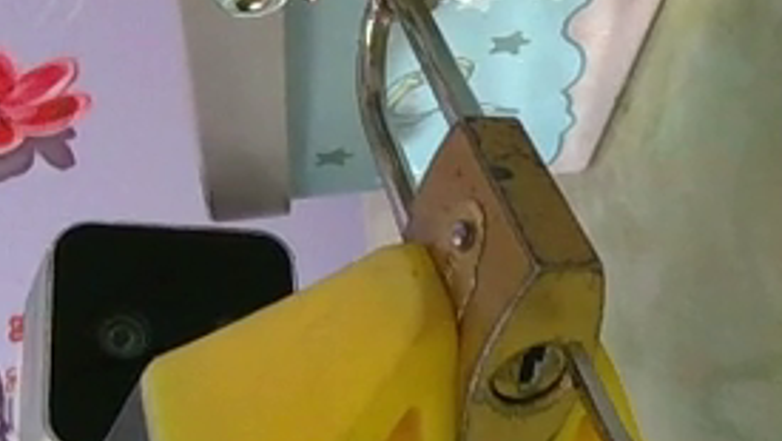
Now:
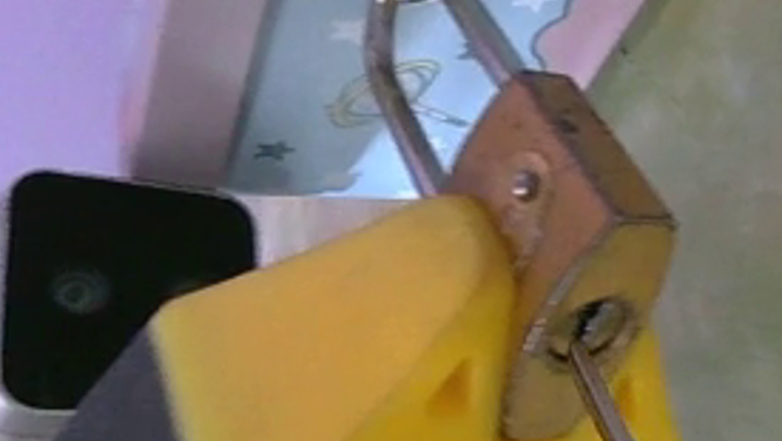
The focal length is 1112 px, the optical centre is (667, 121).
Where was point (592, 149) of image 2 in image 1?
moved
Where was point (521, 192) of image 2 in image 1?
moved
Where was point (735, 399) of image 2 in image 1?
out of view
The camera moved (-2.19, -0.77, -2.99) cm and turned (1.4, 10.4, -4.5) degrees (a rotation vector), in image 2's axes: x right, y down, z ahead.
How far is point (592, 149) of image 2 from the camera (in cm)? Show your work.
Match in image 1: it moved, so can't triangulate
Depth: about 11.0 cm
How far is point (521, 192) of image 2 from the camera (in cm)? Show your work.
Match in image 1: it moved, so can't triangulate
Depth: about 11.0 cm
